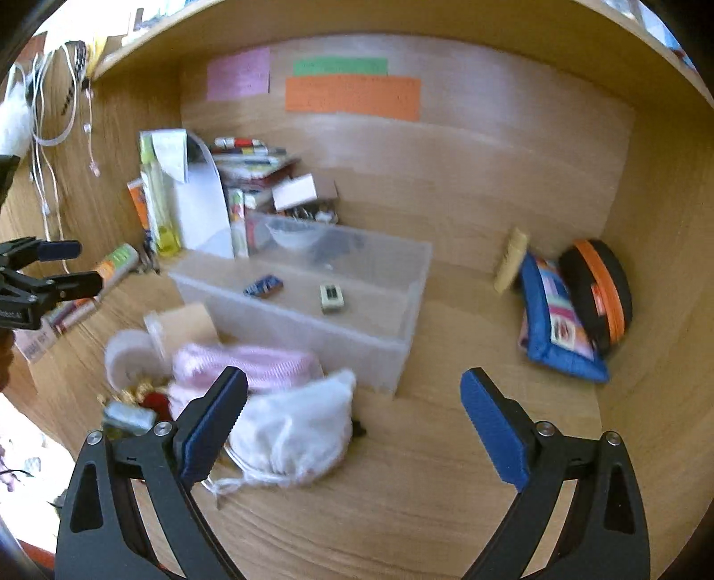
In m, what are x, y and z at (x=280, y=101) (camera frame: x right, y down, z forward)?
(-0.115, -0.309, 0.346)

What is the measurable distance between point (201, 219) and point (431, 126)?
0.37 metres

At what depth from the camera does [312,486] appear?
6.84 inches

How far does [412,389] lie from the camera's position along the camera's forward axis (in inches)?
9.83

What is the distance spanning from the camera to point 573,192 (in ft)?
0.91

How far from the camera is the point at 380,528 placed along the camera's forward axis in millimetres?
148

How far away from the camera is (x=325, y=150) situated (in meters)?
0.38

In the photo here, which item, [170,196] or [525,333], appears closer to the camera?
[525,333]

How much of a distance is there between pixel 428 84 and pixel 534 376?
1.265 ft

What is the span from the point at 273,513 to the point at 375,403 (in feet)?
0.44

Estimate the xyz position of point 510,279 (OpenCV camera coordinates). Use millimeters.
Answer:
(223, -23, 344)

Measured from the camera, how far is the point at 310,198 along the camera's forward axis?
357 mm

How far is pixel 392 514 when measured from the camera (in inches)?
6.23

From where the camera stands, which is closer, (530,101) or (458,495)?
(458,495)

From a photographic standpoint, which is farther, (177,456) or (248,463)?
(248,463)

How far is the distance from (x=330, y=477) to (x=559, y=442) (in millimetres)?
177

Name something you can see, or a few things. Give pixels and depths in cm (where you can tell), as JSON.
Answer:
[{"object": "cream eraser-like block", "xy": [331, 298], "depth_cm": 31.4}, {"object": "clear plastic bin", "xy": [313, 338]}, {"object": "wooden brush", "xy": [511, 261], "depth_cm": 33.2}, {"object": "black-orange case", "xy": [597, 289]}, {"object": "blue pencil case", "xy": [557, 321], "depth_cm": 23.7}]

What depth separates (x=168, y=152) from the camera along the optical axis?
279mm
